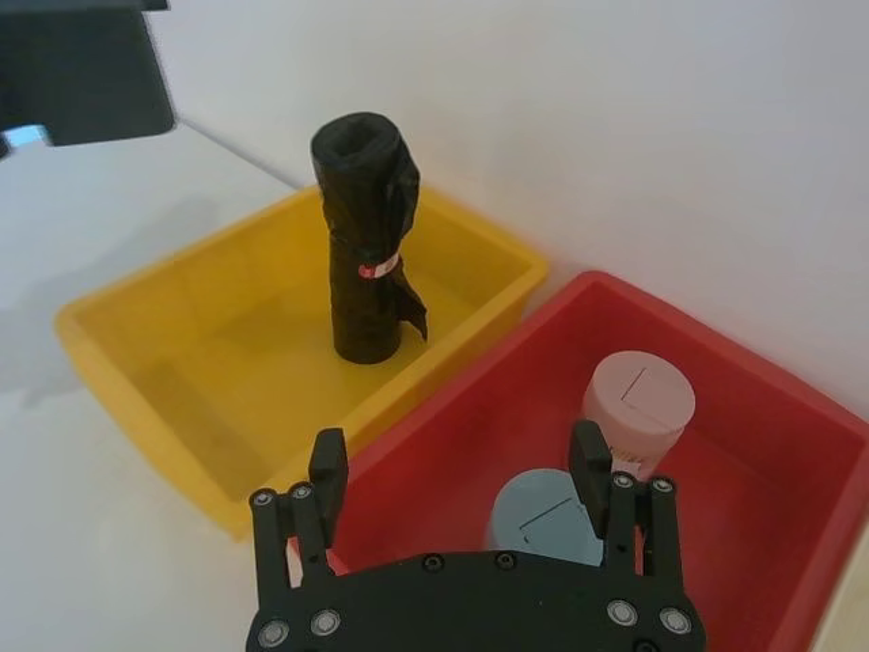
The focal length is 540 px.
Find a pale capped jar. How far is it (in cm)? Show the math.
Position in the image: (638, 401)
Opposite edges: (592, 376), (676, 440)
Apparent size = sqrt((676 - 592)^2 + (440 - 376)^2) = 106 px
Physical size ≈ 4.8 cm
Depth = focal length * physical size / apparent size = 540 * 4.8 / 106 = 24.5 cm
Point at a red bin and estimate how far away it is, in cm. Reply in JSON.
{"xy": [762, 406], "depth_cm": 29.1}
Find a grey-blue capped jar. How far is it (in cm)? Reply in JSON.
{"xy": [543, 516], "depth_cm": 21.1}
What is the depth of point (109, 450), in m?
0.314
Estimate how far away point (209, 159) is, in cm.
53.1
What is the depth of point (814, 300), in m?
0.274
